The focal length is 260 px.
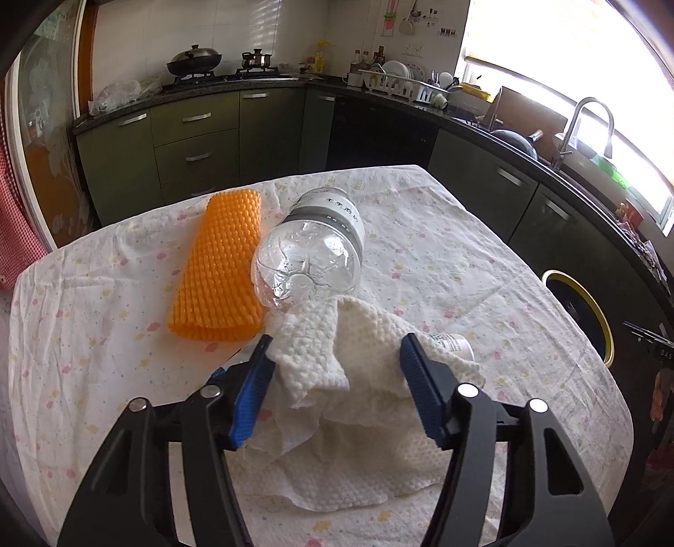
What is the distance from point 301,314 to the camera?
0.359 feet

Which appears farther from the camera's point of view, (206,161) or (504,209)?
(206,161)

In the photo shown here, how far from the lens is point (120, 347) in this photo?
0.435ft

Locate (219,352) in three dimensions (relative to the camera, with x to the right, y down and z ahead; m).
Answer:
(-0.073, 0.049, 0.151)

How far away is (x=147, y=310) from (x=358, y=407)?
0.163m

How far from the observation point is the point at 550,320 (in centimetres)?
21.1

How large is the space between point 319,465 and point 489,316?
18.7 centimetres

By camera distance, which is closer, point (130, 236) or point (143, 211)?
point (130, 236)

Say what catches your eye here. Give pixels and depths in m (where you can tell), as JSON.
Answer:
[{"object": "bin", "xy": [590, 312]}, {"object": "crumpled white paper towel", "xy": [362, 379], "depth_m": 0.111}, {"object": "orange textured mat", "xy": [223, 265], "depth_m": 0.173}, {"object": "small white cup", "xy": [453, 347], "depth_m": 0.129}, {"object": "clear plastic bottle", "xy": [314, 253]}]

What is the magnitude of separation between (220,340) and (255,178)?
1393 millimetres

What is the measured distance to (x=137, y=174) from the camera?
0.898 meters

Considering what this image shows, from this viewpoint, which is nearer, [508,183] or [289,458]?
[289,458]

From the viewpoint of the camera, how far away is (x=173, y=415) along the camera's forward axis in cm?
6.4

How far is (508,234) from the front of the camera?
680 millimetres

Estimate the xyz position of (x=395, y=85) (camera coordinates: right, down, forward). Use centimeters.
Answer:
(29.7, -92.5, 98.7)

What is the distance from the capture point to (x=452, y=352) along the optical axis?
0.413 feet

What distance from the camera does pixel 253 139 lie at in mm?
1188

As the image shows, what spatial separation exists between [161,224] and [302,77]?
1.460 m
